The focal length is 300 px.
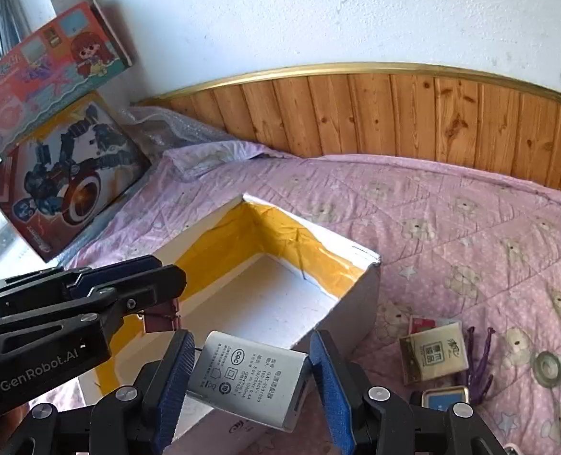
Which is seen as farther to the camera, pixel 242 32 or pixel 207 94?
pixel 207 94

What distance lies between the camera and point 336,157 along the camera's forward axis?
691mm

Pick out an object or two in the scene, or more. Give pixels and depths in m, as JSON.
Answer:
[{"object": "grey power adapter", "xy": [250, 378], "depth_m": 0.096}]

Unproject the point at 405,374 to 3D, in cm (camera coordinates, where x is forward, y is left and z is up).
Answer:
(26.5, -13.7, -15.0)

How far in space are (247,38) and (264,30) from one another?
0.159 ft

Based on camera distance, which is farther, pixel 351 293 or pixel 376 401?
pixel 351 293

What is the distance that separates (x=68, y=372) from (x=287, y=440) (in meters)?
0.26

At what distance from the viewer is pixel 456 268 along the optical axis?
378 millimetres

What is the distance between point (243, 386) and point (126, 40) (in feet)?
3.34

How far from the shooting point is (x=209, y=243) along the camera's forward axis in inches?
16.04

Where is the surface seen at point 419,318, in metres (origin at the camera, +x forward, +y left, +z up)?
(0.319, -0.171, -0.105)

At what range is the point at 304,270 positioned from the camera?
0.41 metres

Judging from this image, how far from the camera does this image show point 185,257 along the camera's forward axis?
388 mm

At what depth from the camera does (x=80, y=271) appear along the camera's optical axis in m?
0.14

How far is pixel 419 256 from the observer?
415mm

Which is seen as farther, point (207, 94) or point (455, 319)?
point (207, 94)

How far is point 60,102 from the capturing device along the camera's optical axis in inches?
25.08
